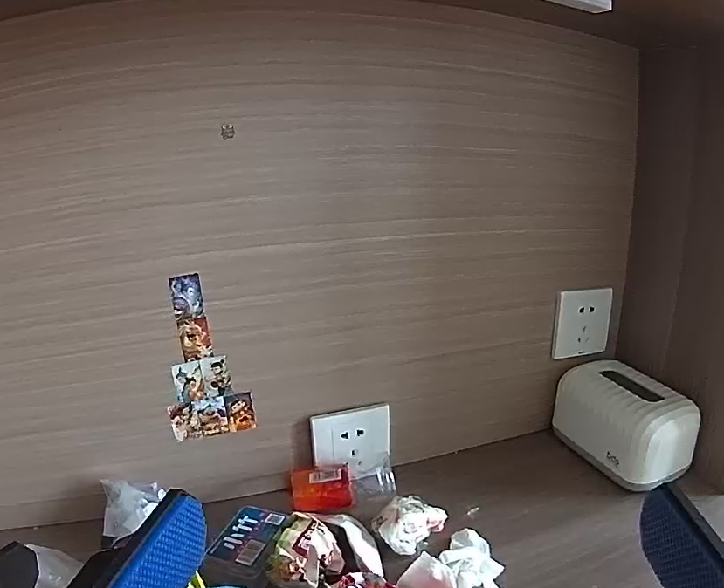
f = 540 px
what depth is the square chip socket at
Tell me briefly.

I don't see the square chip socket anywhere in the frame.

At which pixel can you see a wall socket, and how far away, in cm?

582,322, 61.8 cm

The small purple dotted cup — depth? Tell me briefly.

No small purple dotted cup in view, so I can't say.

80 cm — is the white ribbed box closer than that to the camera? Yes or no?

Yes.

